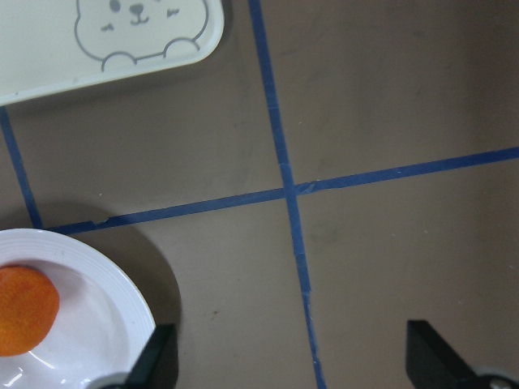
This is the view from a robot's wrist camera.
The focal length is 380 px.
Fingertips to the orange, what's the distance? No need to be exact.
27 centimeters
